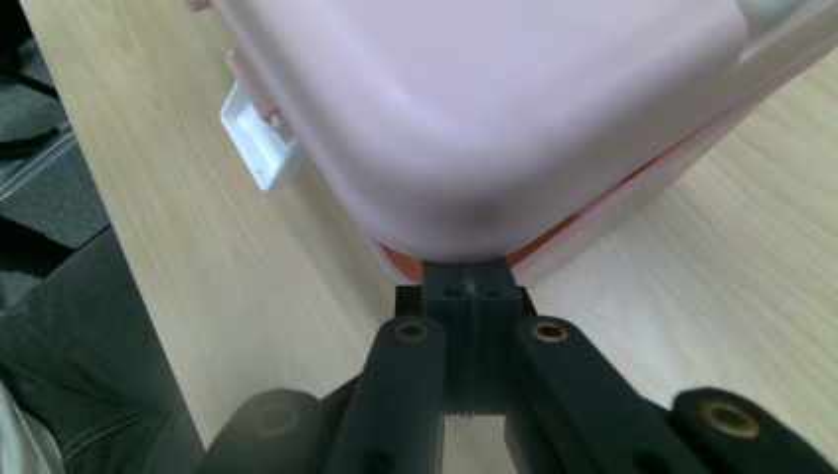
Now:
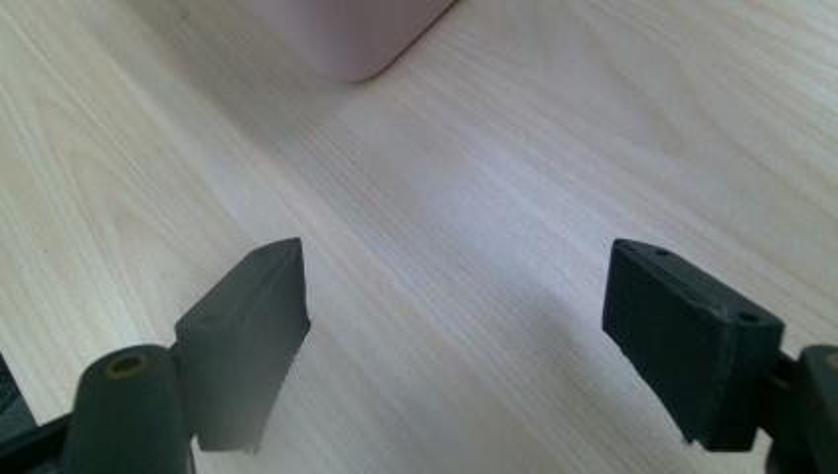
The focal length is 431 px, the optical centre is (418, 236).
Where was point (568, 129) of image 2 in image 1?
[630, 382]
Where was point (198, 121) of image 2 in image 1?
[356, 303]
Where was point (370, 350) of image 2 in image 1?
out of view
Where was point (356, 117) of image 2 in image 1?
hidden
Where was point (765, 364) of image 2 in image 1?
on the gripper
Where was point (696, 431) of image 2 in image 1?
on the gripper
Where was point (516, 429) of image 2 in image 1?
out of view
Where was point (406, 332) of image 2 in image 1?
out of view
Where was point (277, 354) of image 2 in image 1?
on the gripper
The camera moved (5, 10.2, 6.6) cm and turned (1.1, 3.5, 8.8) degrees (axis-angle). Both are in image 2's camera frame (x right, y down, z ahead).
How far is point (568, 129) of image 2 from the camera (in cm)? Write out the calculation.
In image 1: (630, 382)
Lens distortion: small
With the camera's turn undone = (630, 382) rotated by (-1.1, -3.5, -8.8) degrees = (619, 355)
Disparity in y = 355 − 129 = 226 px
Pixels from centre = 355 − 236 = 119 px
Depth = (focal length × move down − pixels from centre × move ahead) / disparity = (431 × 10.2 − 119 × 6.6) / 226 = (4396.2 − 785.4) / 226 = 3610.8 / 226 = 16.0 cm
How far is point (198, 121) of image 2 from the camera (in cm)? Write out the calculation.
In image 1: (356, 303)
Lens distortion: small
With the camera's turn undone = (356, 303) rotated by (-1.1, -3.5, -8.8) degrees = (341, 323)
Disparity in y = 323 − 121 = 202 px
Pixels from centre = 323 − 236 = 87 px
Depth = (focal length × move down − pixels from centre × move ahead) / disparity = (431 × 10.2 − 87 × 6.6) / 202 = (4396.2 − 574.2) / 202 = 3822 / 202 = 18.9 cm
